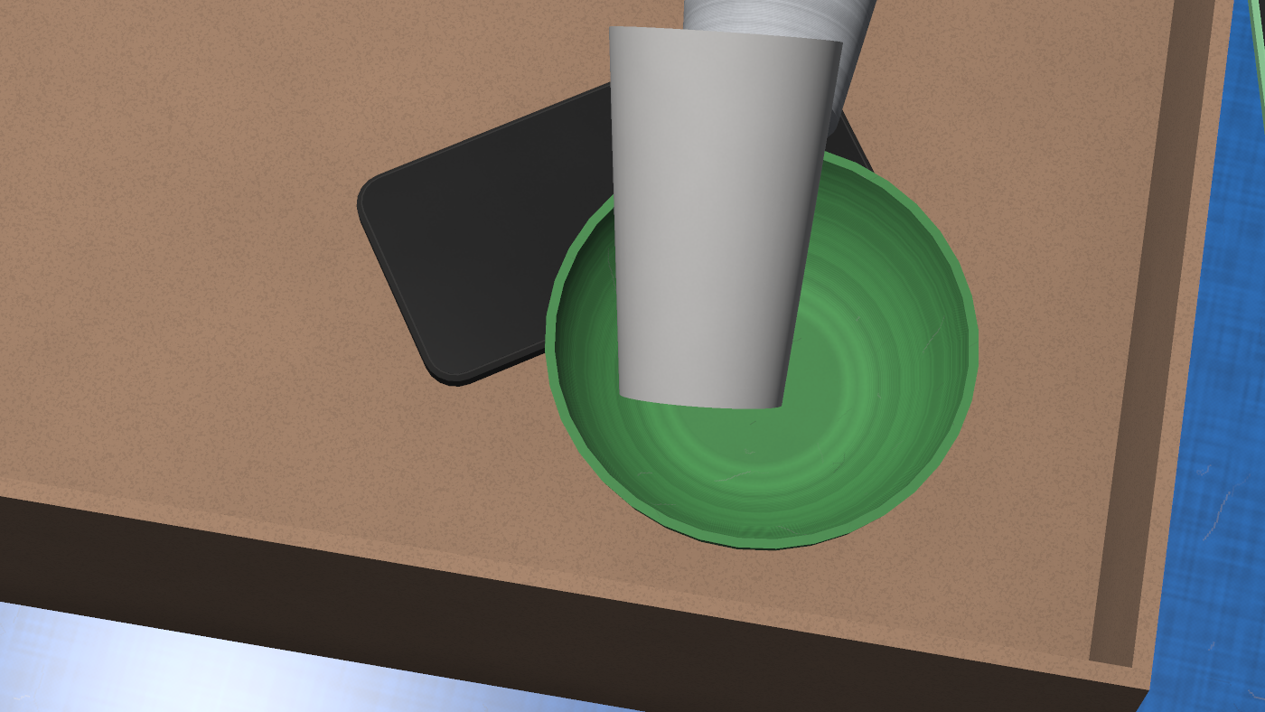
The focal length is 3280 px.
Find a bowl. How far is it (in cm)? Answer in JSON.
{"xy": [841, 394], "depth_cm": 103.3}
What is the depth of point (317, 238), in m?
1.06
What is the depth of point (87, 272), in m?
1.05
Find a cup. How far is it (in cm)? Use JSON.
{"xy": [714, 207], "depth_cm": 94.8}
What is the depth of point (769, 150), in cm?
94.9
